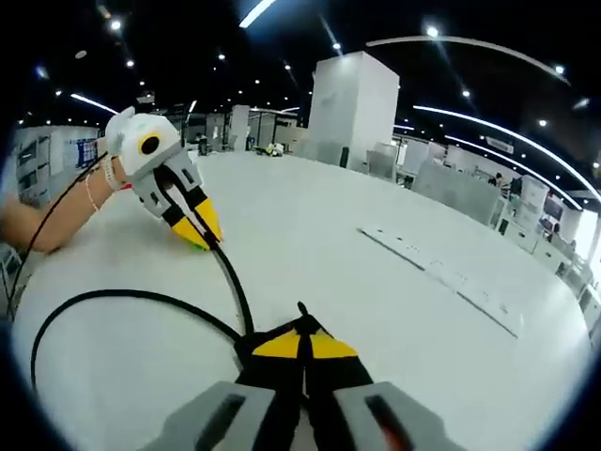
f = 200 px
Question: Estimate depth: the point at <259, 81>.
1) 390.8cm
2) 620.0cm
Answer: 1

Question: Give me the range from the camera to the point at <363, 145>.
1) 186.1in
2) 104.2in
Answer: 2

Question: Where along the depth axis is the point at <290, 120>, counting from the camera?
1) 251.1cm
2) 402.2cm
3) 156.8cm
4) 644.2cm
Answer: 4

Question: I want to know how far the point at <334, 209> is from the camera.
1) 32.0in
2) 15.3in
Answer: 2

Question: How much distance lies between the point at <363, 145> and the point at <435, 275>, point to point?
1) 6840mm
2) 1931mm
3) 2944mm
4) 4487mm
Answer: 3

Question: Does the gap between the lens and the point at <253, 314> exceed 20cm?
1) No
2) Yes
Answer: 1

